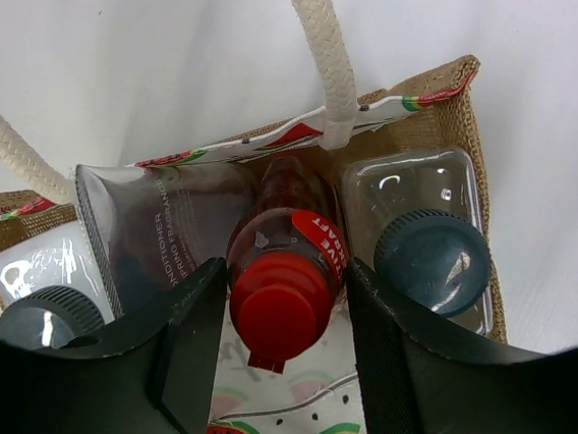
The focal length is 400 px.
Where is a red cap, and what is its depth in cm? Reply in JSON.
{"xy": [281, 302], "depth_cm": 10.6}
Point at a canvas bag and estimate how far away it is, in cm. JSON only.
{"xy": [303, 412], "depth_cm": 18.9}
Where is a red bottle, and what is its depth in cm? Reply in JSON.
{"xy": [288, 256], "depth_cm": 11.8}
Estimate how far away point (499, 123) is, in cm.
28.3
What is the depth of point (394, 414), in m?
0.083
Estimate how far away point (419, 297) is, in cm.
12.3
